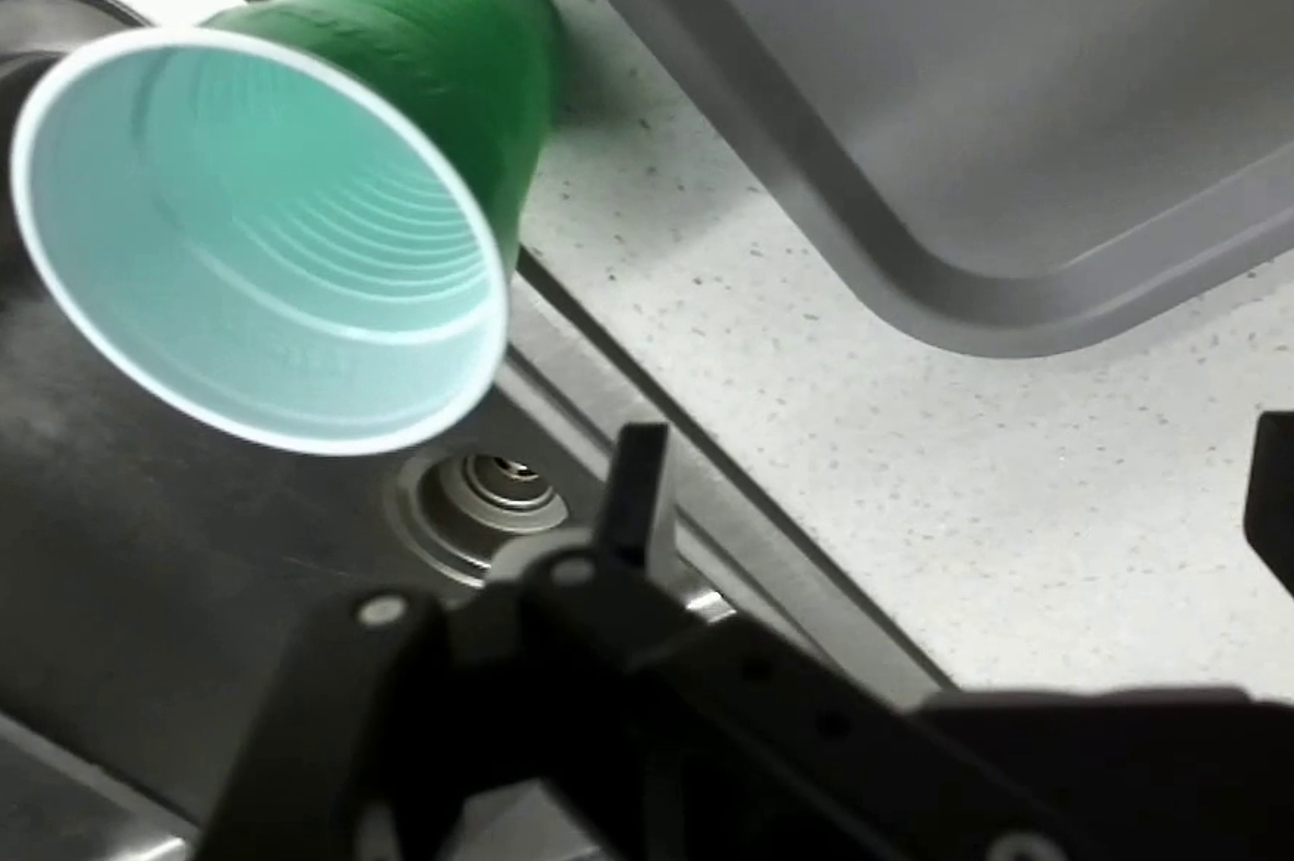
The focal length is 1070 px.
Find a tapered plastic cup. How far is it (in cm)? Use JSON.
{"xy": [275, 157], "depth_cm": 25.5}
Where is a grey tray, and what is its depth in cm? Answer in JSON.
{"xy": [1080, 52], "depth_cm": 28.0}
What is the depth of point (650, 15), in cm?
26.9
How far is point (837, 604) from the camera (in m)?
0.416
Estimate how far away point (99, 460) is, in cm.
43.3
